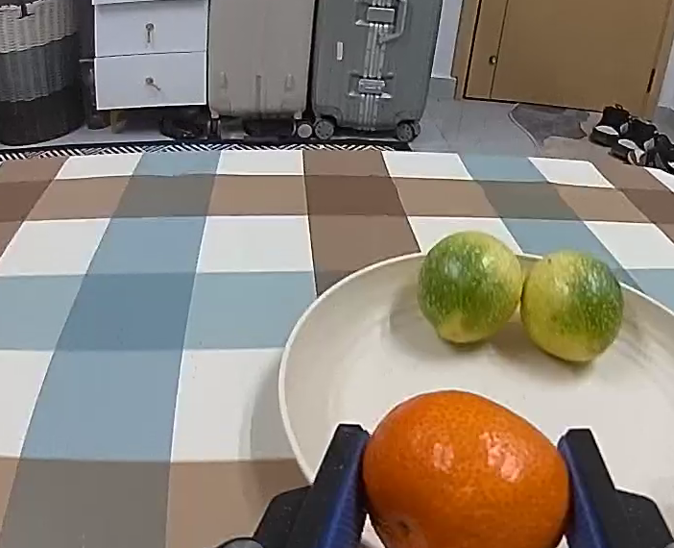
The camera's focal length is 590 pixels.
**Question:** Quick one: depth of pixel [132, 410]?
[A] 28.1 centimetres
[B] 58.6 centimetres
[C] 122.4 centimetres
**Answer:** [A]

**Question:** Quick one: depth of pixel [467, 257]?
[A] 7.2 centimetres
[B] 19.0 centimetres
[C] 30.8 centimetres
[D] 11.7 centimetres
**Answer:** [C]

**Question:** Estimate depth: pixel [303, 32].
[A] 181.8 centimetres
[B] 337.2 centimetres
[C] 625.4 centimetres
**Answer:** [A]

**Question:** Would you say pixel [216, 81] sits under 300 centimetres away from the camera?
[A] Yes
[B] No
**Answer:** [A]

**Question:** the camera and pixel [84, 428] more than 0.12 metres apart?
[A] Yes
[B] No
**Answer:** [A]

